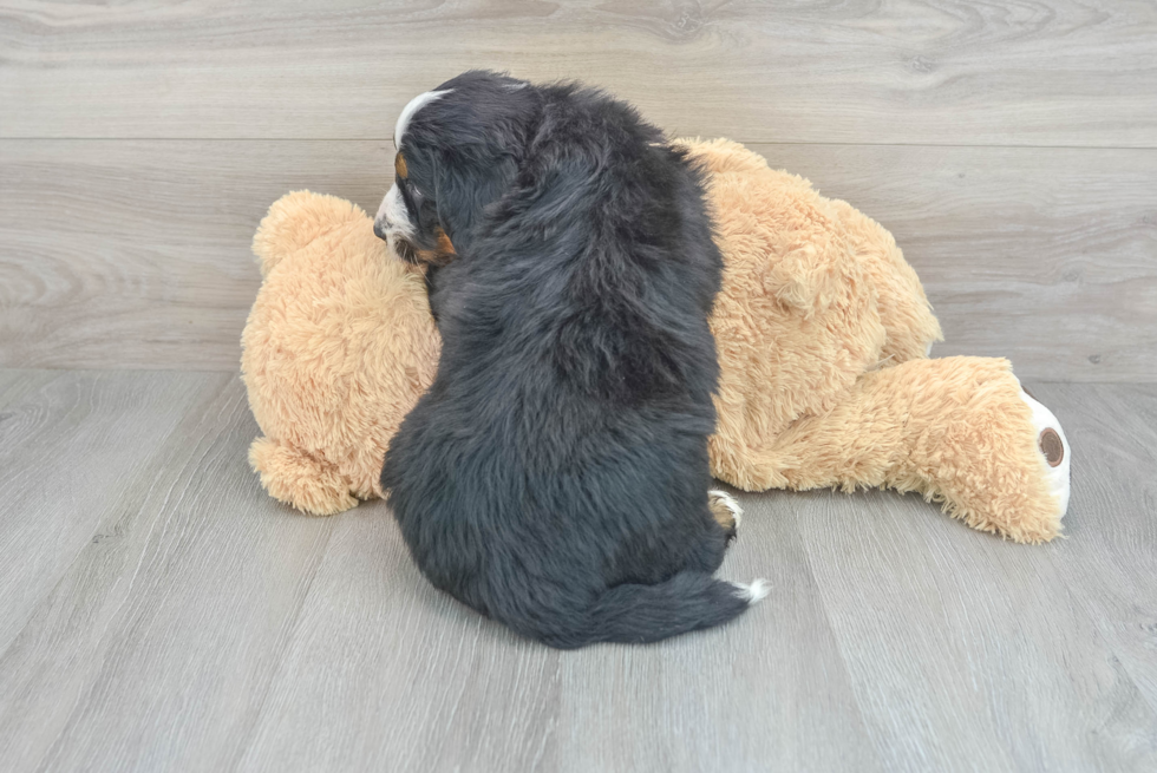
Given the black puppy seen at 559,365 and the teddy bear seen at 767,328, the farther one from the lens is the teddy bear.
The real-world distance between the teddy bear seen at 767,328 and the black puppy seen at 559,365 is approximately 202 mm.
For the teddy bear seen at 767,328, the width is 243 mm.
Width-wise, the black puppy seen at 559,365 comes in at 189 mm.
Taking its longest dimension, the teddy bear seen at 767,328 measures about 586 mm.
